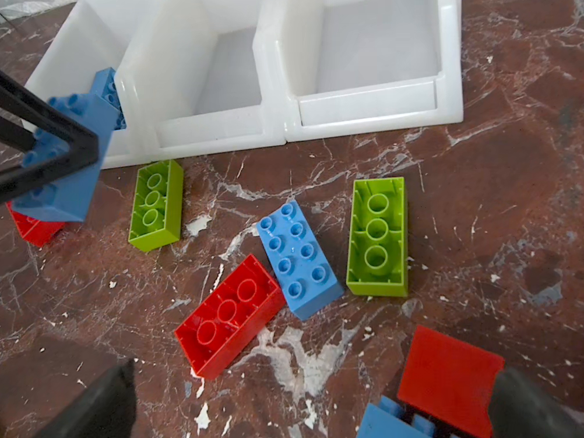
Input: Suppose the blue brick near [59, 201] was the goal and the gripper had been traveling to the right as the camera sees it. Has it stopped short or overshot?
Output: Overshot.
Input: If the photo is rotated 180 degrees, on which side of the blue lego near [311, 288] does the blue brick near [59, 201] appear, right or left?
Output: Right.
